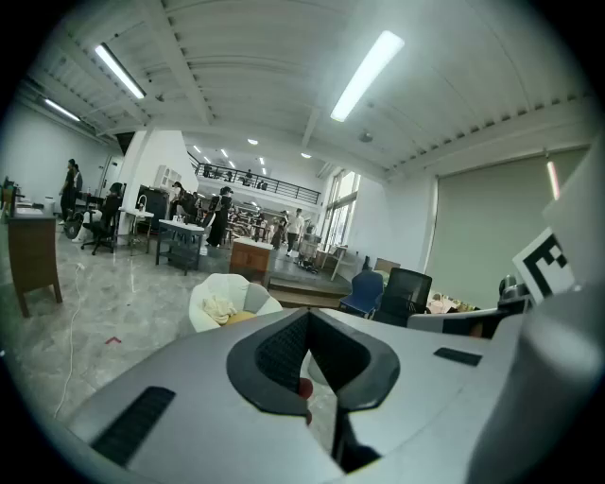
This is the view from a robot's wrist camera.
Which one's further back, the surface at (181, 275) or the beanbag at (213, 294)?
The surface at (181, 275)
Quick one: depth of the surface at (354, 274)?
Roughly 9.7 ft
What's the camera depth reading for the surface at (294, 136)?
Roughly 7.2 ft
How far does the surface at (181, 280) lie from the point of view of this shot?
Roughly 5.4 ft
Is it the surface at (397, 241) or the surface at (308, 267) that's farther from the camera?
The surface at (308, 267)
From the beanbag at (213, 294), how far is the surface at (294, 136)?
Roughly 8.6 ft
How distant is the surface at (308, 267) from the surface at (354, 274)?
Roughly 3.4 ft
